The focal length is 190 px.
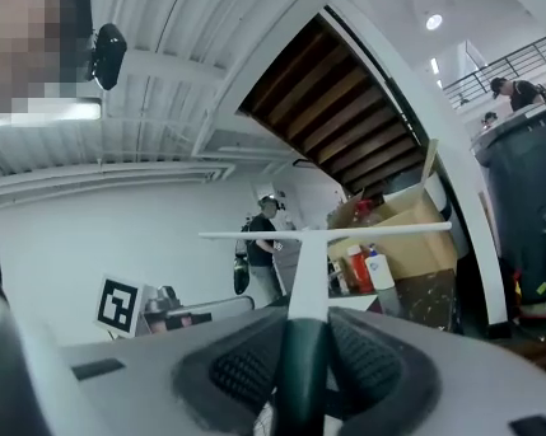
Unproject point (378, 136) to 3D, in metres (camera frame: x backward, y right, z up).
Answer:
(-1.999, 1.262, 1.006)

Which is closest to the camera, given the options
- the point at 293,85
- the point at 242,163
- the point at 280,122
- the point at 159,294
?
the point at 159,294

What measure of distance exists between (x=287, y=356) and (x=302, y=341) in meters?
0.01

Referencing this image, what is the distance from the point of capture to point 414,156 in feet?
6.62

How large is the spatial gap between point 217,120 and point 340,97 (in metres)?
1.31

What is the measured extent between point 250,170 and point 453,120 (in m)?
3.12

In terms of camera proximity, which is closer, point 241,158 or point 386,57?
point 386,57

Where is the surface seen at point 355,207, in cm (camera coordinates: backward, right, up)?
(-119.0, 54.5, 6.7)

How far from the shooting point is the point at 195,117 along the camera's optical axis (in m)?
2.06

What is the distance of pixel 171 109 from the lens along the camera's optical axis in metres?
1.85

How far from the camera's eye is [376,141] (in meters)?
2.04

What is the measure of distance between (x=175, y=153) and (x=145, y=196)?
71.8 cm

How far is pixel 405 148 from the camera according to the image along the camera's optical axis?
1952 millimetres

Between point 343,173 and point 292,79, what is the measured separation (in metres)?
1.54

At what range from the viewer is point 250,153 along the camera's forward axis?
2758 mm

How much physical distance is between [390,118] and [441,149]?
1.38 metres

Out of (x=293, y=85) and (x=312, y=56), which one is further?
(x=293, y=85)

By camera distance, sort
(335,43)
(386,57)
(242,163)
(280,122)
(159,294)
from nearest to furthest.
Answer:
(159,294) < (386,57) < (335,43) < (280,122) < (242,163)

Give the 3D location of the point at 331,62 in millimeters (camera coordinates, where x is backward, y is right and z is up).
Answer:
(-1402, 482, 1426)

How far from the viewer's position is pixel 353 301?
29.02 inches

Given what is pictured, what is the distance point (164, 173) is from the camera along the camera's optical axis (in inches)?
93.48

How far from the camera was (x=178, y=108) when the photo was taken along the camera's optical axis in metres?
1.87

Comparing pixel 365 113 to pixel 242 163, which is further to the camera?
pixel 242 163
